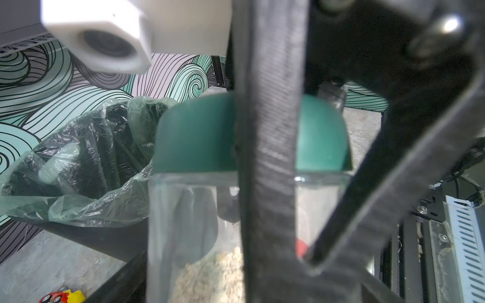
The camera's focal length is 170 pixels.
Prompt: how far till the fingertips are even with the bin at pixel (78, 209)
[inches] No need to be exact. Say it as you would aloud.
Response: two inches

Prompt: Operator question: is the bin at pixel (78, 209) on the right of the gripper?
Response: no

